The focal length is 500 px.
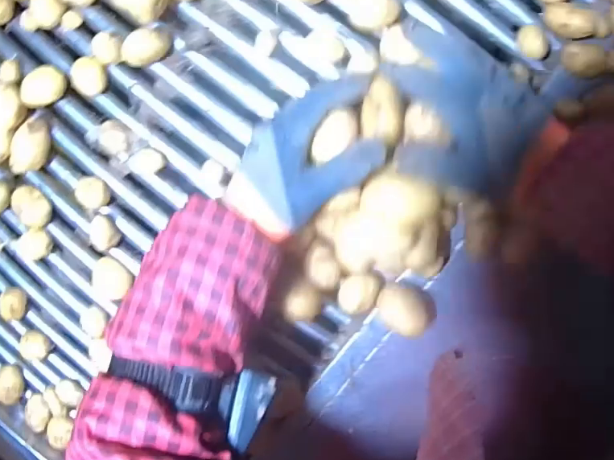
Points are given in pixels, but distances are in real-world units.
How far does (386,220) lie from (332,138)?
0.08 m

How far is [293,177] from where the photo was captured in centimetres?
35.2

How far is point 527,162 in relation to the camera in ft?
1.06

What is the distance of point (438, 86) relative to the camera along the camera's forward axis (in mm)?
353

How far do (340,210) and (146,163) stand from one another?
21.0 centimetres

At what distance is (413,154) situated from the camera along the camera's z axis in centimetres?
36.0

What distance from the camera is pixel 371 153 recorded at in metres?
0.35

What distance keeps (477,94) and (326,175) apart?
12.4cm

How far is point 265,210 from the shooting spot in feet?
1.19

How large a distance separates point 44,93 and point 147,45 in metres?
0.12

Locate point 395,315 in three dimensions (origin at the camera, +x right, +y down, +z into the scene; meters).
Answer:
(0.079, 0.078, 0.440)

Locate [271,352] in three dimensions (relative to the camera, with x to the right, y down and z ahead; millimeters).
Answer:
(-38, 126, 501)

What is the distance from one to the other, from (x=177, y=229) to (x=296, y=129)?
0.12 meters

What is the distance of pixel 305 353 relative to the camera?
1.636ft

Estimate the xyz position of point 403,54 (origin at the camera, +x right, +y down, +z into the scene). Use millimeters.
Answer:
(78, -146, 388)

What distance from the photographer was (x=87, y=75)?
44.2cm

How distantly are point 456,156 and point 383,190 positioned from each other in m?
0.06

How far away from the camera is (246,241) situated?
355 millimetres
